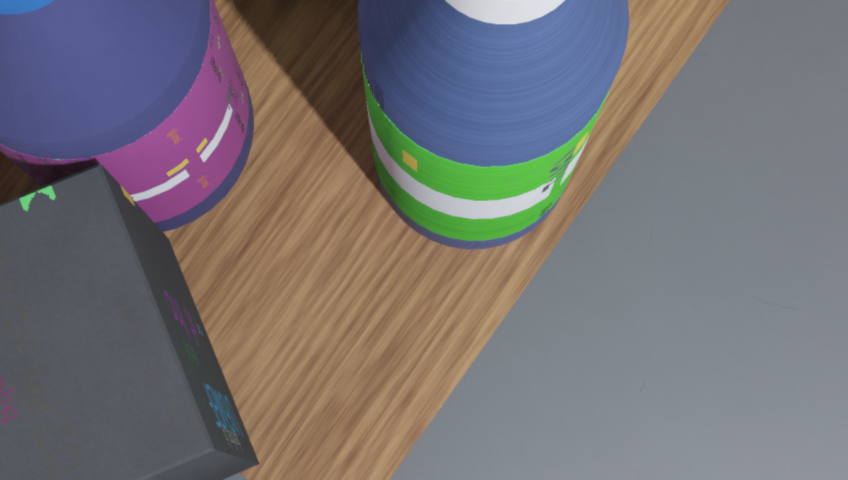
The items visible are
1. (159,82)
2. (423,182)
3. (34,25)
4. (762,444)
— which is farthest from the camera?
(762,444)

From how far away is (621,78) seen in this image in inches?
17.61

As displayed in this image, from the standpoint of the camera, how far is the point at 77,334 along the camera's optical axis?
0.336 meters

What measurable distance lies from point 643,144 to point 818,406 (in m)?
0.088

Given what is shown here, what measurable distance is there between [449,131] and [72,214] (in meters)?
0.087

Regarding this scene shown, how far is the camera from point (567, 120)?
1.036ft

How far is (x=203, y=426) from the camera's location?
333 millimetres

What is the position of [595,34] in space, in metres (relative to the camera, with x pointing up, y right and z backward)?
(0.040, 0.033, -0.304)

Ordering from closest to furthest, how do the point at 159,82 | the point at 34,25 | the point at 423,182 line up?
the point at 34,25, the point at 159,82, the point at 423,182

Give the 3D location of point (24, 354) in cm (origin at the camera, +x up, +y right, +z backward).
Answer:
(-2.5, -8.6, -33.6)

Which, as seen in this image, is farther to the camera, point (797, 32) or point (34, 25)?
point (797, 32)

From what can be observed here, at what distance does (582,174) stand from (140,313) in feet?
0.502

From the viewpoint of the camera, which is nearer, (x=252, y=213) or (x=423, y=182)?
(x=423, y=182)

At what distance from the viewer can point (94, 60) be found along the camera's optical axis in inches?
12.49

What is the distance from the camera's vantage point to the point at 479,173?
34.0 centimetres

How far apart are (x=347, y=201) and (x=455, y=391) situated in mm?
61

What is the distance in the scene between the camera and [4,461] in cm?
33.2

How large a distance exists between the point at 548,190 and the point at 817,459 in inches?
4.55

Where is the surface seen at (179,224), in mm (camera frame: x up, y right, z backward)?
(4, -68, -436)

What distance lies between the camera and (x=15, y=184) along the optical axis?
44.1 cm

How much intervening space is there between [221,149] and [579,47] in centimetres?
13.3

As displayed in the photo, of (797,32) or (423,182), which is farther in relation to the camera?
(797,32)

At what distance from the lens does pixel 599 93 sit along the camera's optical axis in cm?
31.7
